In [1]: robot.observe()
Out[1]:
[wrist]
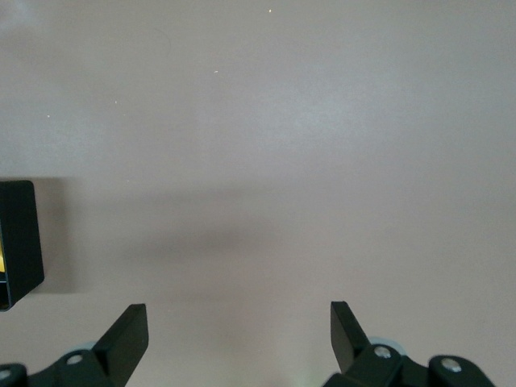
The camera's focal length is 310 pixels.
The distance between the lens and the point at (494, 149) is 23.9 in.
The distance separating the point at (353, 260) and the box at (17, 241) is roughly 25.9 in.
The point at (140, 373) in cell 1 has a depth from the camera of 27.7 in.
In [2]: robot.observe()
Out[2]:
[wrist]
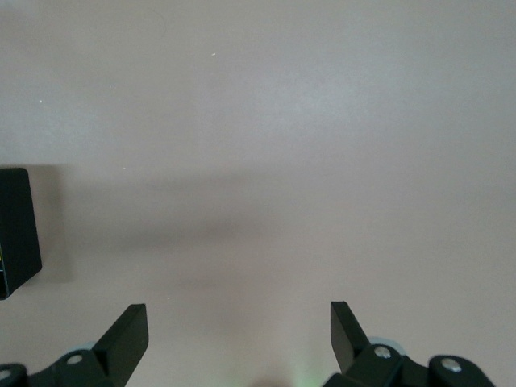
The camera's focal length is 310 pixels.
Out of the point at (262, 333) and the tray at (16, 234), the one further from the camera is the point at (262, 333).
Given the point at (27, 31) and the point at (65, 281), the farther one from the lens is the point at (65, 281).
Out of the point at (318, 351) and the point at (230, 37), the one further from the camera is the point at (318, 351).
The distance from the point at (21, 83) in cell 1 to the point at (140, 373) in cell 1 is 26.2 in.
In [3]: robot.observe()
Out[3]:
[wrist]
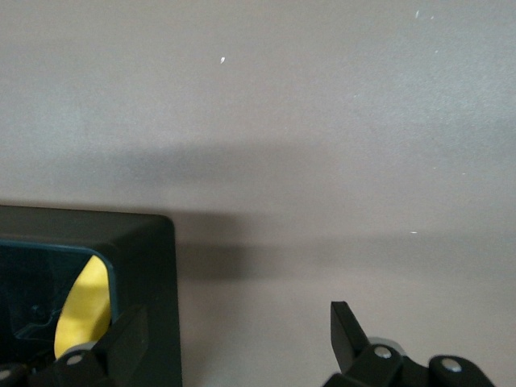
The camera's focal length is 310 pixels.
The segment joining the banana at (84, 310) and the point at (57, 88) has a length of 7.3 in.
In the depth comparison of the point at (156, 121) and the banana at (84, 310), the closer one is the banana at (84, 310).
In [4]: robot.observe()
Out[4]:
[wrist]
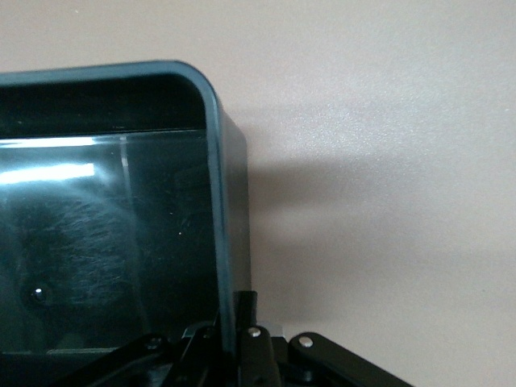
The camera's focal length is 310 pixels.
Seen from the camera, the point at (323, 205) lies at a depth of 8.0 in.
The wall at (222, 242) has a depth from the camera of 3.8 in.
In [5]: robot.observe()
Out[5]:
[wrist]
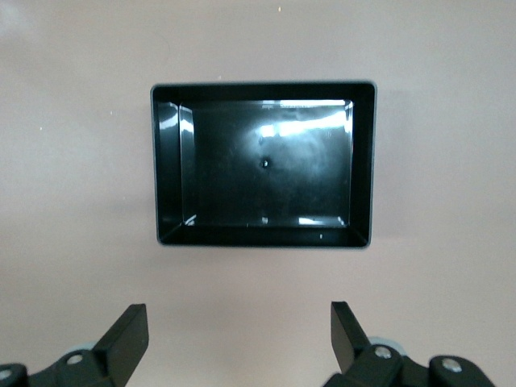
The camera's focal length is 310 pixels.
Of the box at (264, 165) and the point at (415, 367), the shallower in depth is the point at (415, 367).
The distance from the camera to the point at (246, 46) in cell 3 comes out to 9.2 in.
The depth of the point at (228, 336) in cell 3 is 11.3 in.
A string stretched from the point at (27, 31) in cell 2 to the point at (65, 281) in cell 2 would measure 19.8 in.
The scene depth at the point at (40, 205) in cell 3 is 11.4 in.
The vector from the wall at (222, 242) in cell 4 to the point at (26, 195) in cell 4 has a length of 6.9 in.
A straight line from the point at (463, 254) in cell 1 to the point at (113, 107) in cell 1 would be 30.5 in long.
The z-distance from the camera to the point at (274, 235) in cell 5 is 21.0 in.
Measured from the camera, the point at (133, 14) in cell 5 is 21.2 in away.
